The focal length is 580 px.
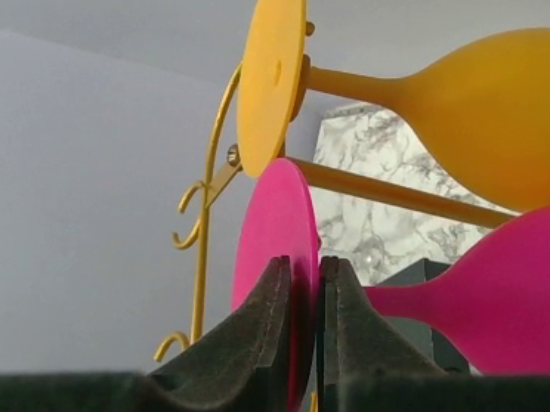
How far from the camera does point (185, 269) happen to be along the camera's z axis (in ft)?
3.419

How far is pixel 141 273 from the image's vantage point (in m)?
1.019

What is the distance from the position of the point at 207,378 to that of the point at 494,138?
0.159m

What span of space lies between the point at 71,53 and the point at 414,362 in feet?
3.233

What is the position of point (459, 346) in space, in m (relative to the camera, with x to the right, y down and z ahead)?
(0.055, 0.042, 0.169)

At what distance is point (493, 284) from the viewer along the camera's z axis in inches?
6.64

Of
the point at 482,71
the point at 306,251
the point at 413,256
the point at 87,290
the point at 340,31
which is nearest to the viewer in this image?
the point at 306,251

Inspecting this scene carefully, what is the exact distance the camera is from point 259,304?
0.108 m

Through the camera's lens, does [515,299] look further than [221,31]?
No

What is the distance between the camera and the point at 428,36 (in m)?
0.551

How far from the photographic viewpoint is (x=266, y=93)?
0.199 m

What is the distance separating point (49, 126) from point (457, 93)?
2.859ft

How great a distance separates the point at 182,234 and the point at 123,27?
37.9cm

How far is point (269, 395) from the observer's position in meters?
0.084

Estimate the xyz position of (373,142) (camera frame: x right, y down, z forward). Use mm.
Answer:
(145, -94, 843)

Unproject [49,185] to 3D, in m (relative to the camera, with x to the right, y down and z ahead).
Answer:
(-0.357, -0.034, 0.966)

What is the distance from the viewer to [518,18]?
0.455 metres

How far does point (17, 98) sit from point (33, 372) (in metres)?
0.437

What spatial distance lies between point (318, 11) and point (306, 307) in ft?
1.590

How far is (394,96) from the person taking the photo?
205 millimetres

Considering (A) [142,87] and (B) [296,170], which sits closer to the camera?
(B) [296,170]

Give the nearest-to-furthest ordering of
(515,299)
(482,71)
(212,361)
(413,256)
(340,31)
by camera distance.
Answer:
(212,361)
(515,299)
(482,71)
(340,31)
(413,256)
